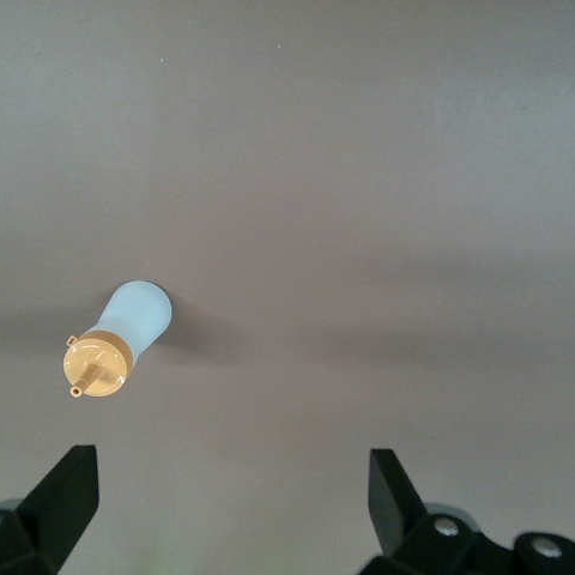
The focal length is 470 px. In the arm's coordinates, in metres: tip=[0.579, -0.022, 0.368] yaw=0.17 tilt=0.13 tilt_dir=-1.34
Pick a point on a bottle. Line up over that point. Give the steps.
Bottle: pixel (101, 358)
Where the gripper would land: (252, 263)
Gap right in the image ≈ -0.123 m
Gap up in the image ≈ -0.048 m
Image right, in the arm's axes = (cos(yaw), sin(yaw)) = (cos(0.17), sin(0.17)) = (0.986, 0.169)
Image up, in the arm's axes = (-sin(yaw), cos(yaw)) = (-0.169, 0.986)
Move = gap right × image right + gap up × image up = -0.123 × (0.986, 0.169) + (-0.048) × (-0.169, 0.986) = (-0.113, -0.068) m
Goal = tip + move = (0.579, -0.022) + (-0.113, -0.068) = (0.466, -0.090) m
Distance to move = √((-0.113)² + (-0.068)²) = 0.132 m
Lined up to begin with (within 0.02 m)? 0.132 ≥ 0.02, so no
